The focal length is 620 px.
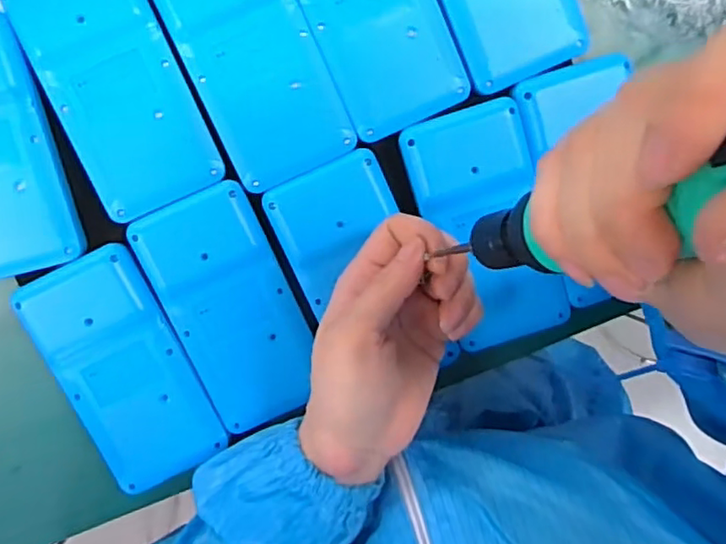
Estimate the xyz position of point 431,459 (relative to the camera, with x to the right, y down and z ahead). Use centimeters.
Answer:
(3.8, 10.2, 33.8)

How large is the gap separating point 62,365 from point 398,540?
0.695ft

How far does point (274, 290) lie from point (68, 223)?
0.122 meters

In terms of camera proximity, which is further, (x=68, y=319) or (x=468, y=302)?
(x=68, y=319)

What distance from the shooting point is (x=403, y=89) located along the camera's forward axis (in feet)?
1.145

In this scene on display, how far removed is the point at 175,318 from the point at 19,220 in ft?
0.327

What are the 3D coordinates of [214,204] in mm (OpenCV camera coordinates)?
(-83, -37, 345)

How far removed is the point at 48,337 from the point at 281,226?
0.146 metres

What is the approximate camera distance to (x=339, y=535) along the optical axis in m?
0.312

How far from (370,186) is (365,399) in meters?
0.125

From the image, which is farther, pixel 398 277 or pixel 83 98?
pixel 83 98

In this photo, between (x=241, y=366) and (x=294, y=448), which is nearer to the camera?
(x=294, y=448)

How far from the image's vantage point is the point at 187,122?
342 millimetres

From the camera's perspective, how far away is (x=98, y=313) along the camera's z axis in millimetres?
348

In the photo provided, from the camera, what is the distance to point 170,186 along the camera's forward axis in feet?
1.140

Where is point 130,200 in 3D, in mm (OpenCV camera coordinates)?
(-130, -40, 345)

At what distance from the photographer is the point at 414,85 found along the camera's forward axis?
34.9cm

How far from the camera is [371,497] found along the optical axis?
0.320 m

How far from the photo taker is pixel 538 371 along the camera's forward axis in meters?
0.503

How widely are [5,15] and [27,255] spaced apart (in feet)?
0.417

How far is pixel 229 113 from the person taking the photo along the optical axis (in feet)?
1.126
